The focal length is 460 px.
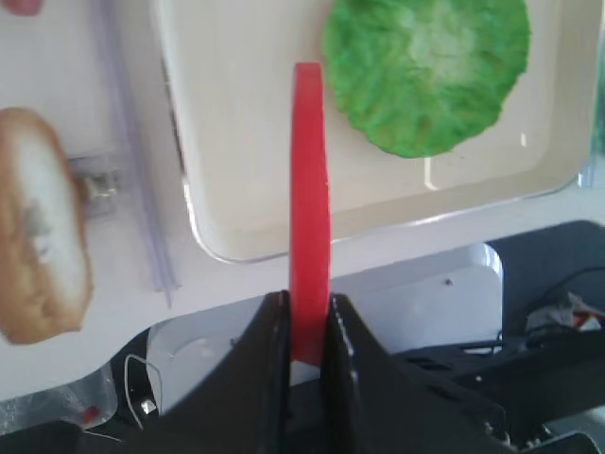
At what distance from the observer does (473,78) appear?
261 millimetres

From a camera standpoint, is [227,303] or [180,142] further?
[227,303]

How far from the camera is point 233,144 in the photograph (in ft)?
0.850

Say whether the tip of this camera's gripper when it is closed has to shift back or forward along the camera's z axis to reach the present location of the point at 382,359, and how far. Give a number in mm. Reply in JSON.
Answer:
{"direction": "back", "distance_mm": 36}

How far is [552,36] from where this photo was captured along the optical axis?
29.1 cm

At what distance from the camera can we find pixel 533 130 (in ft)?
1.009

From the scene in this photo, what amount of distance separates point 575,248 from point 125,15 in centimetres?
144.9

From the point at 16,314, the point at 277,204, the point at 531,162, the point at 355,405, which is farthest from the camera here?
the point at 531,162

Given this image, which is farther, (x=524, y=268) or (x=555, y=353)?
(x=524, y=268)

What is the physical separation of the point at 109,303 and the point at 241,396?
22.0 centimetres

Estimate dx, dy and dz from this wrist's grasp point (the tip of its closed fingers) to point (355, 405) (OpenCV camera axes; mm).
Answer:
(7, 2, -51)

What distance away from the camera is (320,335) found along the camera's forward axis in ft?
0.336

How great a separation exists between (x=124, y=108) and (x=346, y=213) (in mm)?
139

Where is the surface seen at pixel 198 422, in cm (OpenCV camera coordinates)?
(-1.5, 3.0, 6.5)

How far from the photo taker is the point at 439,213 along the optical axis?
11.12 inches

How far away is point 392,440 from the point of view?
60 mm

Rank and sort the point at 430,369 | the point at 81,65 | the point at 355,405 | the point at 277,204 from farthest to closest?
the point at 430,369 > the point at 277,204 > the point at 81,65 > the point at 355,405

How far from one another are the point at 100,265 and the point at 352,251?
0.150 m

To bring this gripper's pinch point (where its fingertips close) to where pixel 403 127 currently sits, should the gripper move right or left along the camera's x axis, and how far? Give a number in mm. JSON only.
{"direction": "right", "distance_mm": 54}

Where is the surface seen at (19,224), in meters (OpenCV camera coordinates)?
(-0.095, 0.006, 0.156)

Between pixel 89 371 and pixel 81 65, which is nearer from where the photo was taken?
pixel 81 65

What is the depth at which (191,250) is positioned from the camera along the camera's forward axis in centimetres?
26.9

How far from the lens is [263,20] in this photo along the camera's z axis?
246 millimetres

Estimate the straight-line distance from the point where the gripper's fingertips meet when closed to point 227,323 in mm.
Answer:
461

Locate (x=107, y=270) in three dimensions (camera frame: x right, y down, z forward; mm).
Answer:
(-110, 36, 260)

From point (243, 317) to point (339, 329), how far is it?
48.4 cm

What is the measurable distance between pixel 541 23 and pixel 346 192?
158mm
